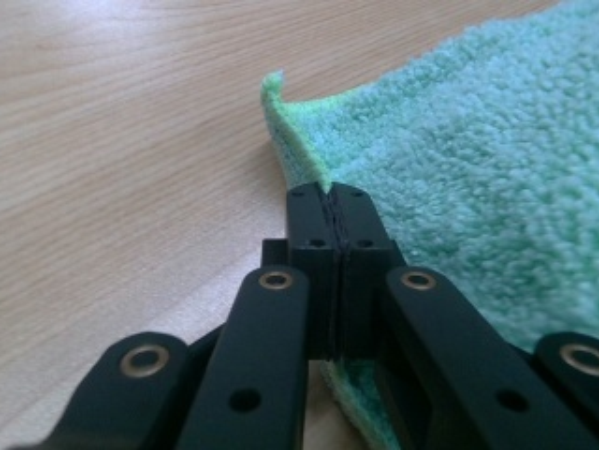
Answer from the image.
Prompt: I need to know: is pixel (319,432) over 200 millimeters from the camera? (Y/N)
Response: N

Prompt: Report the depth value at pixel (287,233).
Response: The camera is 87 millimeters from pixel (287,233).

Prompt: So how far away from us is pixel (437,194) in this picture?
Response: I'd say 108 millimeters.

